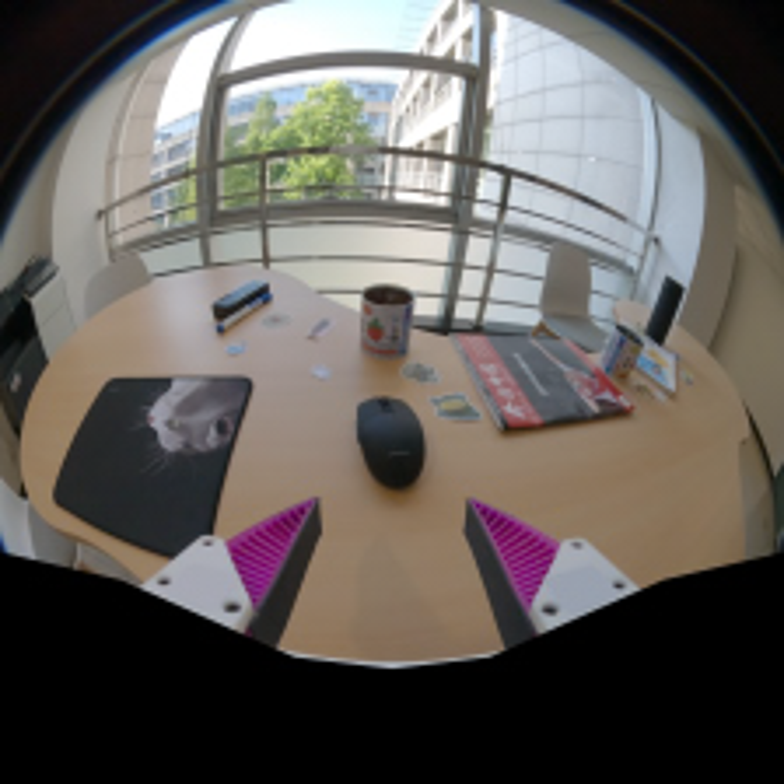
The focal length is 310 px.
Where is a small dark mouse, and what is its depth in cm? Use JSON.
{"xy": [390, 435], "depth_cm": 28.1}
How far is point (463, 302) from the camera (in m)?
1.84
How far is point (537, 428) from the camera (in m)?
0.35
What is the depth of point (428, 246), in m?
1.63
